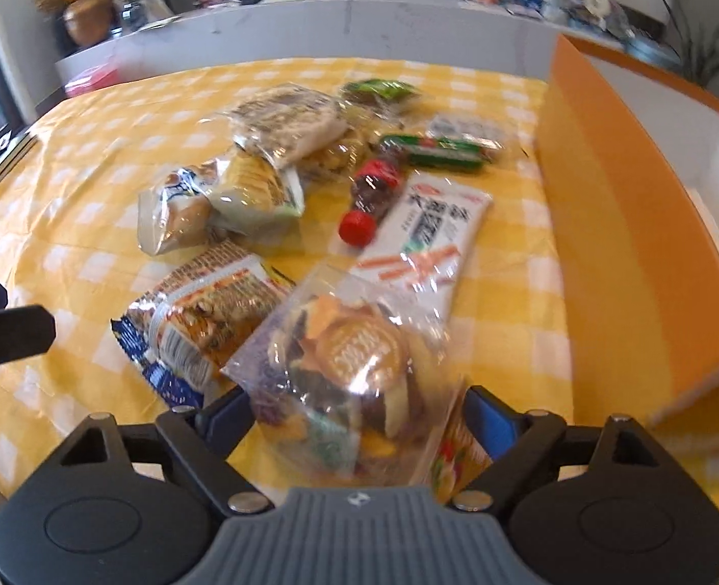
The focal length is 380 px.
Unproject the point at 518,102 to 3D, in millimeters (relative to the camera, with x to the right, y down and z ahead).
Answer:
(173, -209, 358)

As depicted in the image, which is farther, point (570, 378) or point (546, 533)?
point (570, 378)

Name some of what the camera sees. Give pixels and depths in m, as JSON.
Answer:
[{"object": "worktop", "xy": [62, 211], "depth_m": 0.285}, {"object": "orange box", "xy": [622, 222], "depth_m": 0.141}]

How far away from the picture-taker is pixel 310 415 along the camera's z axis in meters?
0.11

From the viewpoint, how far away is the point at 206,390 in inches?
6.13

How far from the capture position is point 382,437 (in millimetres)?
103

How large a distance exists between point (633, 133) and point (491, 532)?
0.545ft

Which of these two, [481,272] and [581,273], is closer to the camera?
[581,273]

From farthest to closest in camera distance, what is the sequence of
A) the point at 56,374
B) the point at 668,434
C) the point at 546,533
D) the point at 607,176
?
the point at 56,374
the point at 607,176
the point at 668,434
the point at 546,533

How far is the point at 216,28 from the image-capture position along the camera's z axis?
1361 mm

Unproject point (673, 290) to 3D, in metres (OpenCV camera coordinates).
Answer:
(0.108, -0.002, 0.099)

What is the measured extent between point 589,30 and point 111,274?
1768 millimetres

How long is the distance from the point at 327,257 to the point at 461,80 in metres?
0.32

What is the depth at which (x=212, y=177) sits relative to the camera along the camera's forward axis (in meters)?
0.23

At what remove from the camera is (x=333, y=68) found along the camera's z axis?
418 millimetres

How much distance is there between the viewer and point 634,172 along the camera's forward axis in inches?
5.04

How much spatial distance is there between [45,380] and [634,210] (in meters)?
0.33

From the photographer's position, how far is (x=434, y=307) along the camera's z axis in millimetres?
195
